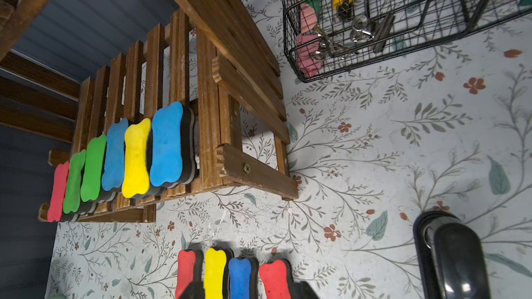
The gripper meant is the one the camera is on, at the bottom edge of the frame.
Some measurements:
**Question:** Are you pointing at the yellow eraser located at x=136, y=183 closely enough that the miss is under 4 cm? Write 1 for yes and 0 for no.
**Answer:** 0

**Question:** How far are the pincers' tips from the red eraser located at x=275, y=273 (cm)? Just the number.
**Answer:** 19.4

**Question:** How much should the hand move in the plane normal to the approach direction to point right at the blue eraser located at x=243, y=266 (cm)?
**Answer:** left 1.0, then down 15.5

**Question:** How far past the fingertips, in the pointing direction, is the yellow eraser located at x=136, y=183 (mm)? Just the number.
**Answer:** 113

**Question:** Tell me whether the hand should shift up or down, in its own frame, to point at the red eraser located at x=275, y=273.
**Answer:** down

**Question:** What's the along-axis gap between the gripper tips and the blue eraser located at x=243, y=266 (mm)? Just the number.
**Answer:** 145

